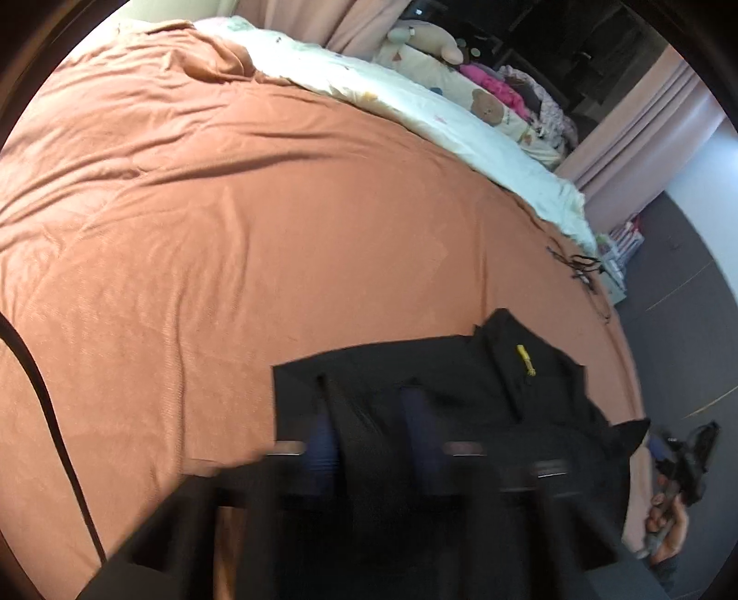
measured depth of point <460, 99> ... 96.9 cm
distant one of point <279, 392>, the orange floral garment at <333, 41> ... No orange floral garment visible
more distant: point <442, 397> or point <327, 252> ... Point <327, 252>
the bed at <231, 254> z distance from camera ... 22.2 cm
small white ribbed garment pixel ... Not found
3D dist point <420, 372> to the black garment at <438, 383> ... 1.9 cm
